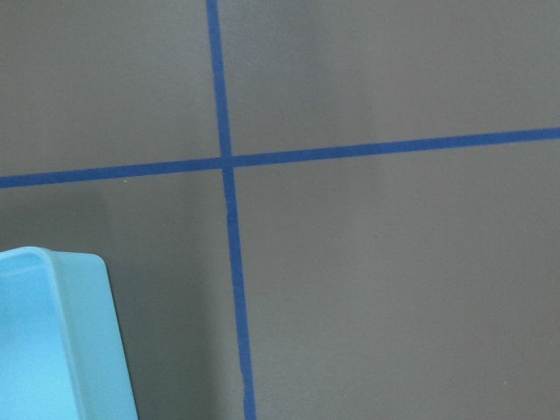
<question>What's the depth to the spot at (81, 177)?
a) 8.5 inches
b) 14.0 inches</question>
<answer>b</answer>
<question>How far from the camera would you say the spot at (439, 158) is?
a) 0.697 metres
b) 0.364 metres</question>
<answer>b</answer>
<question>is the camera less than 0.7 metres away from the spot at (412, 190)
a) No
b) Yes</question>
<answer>b</answer>
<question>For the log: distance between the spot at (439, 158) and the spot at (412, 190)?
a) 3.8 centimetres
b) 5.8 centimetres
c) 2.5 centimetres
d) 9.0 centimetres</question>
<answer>a</answer>
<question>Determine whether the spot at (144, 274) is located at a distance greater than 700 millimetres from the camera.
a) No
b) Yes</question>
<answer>a</answer>
